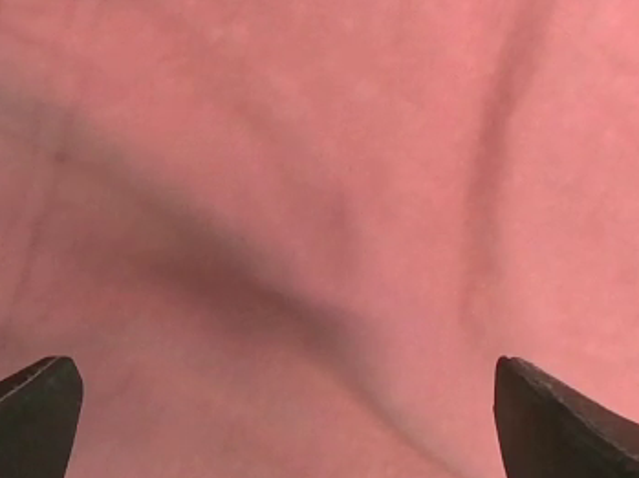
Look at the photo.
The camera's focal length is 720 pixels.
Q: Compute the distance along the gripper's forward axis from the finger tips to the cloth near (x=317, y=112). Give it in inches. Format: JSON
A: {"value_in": 2.9}
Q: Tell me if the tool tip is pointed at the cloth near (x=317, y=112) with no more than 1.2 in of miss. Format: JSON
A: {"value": true}
